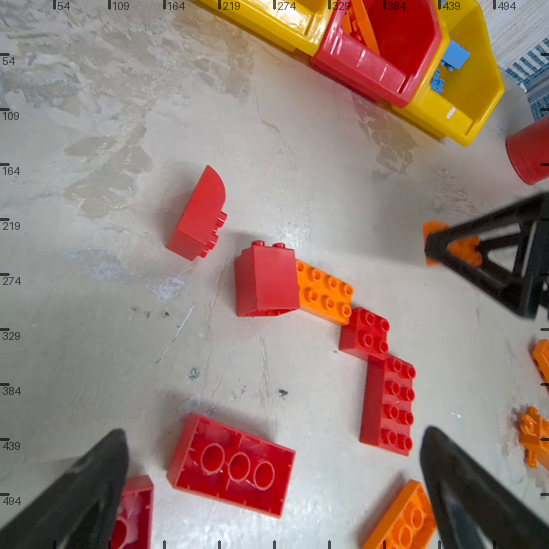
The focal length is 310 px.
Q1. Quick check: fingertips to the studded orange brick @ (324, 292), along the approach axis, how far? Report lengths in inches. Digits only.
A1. 5.7

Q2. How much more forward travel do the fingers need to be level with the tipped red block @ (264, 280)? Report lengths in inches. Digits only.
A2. 4.2

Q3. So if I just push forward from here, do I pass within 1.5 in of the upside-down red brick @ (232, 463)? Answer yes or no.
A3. No

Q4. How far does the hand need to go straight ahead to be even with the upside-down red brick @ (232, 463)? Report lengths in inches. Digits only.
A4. 1.7

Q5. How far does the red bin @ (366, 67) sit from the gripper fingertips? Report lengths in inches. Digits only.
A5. 12.9

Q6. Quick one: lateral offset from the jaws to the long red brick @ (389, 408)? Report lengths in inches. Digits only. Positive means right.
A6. +3.4

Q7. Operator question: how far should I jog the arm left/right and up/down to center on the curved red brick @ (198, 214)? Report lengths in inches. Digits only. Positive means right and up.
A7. -1.7, +1.2

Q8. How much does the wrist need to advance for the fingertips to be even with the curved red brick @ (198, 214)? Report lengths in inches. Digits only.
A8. 4.5

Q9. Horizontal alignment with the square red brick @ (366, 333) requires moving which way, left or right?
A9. right

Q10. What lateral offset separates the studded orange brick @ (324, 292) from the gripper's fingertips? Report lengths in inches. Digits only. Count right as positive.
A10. +1.7

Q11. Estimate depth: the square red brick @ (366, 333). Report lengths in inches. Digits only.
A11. 9.2

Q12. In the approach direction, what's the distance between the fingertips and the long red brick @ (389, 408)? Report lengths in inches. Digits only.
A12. 3.7

